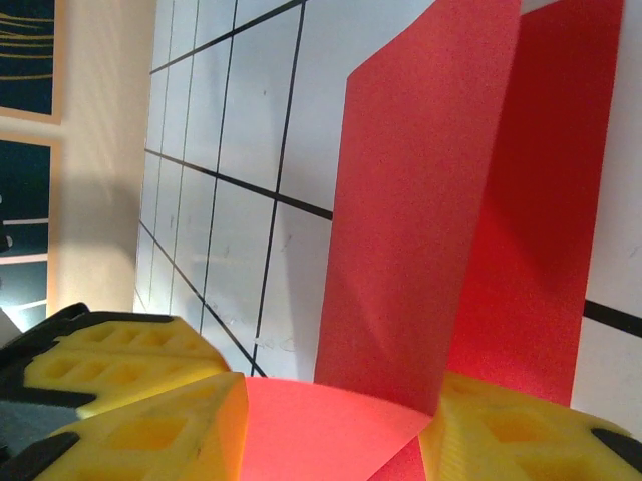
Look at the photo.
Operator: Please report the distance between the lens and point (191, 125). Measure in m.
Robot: 0.359 metres
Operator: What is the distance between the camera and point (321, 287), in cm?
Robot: 17.8 centimetres
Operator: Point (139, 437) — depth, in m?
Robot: 0.071 metres
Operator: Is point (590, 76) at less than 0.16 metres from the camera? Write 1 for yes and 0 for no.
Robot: 1
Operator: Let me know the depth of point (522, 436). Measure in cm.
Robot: 7.1 centimetres
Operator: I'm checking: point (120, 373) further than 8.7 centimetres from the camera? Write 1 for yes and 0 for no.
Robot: 1
